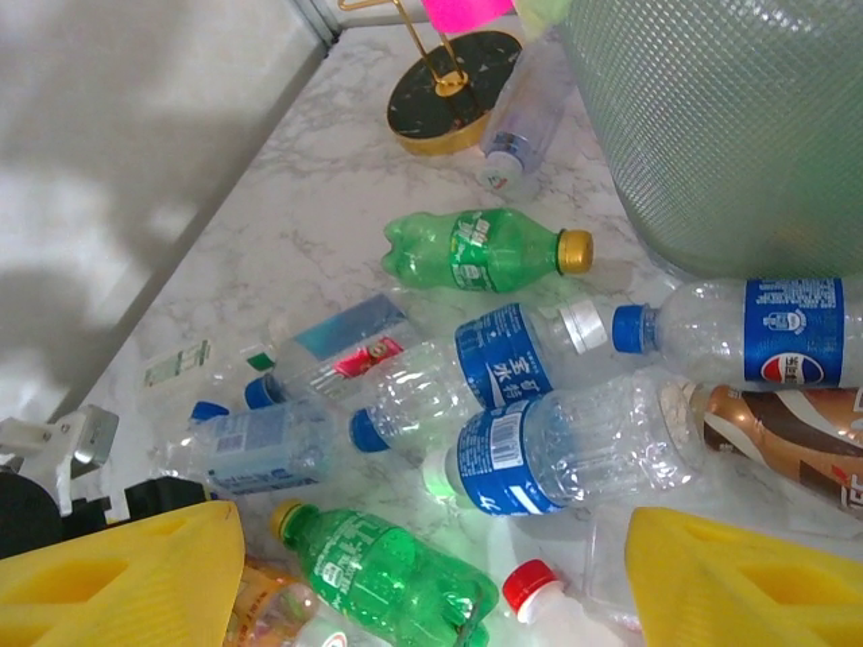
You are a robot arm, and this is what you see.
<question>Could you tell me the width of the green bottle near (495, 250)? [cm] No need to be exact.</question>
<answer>6 cm</answer>
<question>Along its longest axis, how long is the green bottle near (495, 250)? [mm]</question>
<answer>154 mm</answer>
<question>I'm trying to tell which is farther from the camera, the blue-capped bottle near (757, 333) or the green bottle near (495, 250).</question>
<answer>the green bottle</answer>
